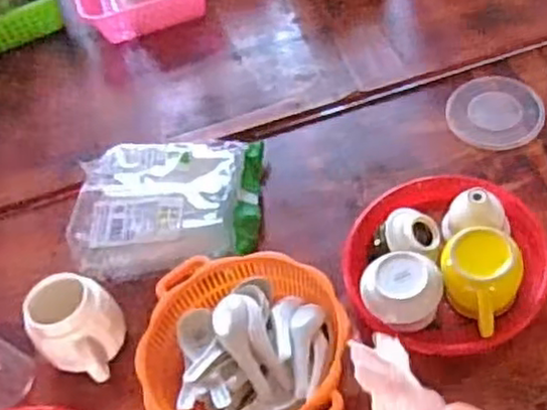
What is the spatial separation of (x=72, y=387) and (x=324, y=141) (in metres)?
0.449

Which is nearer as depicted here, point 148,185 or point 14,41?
point 148,185

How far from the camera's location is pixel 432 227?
0.868m

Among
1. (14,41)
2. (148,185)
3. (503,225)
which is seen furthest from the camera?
(14,41)

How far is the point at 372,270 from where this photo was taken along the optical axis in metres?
0.814

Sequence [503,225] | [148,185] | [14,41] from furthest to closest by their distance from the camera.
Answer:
[14,41]
[148,185]
[503,225]

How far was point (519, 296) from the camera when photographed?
797 mm

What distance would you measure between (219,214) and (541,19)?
563 millimetres

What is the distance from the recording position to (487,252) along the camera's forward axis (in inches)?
30.75

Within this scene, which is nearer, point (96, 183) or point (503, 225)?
point (503, 225)

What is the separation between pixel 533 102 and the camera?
0.979 meters

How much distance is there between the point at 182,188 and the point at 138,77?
310 millimetres

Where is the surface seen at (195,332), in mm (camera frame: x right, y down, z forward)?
(-78, 139, 821)

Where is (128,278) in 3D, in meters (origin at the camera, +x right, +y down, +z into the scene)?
(-0.173, 0.090, 0.958)

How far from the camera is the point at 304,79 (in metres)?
1.113

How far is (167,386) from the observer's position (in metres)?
0.809

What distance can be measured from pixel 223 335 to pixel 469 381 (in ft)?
0.890

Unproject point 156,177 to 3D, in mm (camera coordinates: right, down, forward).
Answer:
(-144, -37, 971)

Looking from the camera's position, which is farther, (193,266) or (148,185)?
(148,185)

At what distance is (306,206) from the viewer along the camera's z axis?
97.9 centimetres

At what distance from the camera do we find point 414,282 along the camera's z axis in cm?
79.4

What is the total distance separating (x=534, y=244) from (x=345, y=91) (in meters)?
0.395

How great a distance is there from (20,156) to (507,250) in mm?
721
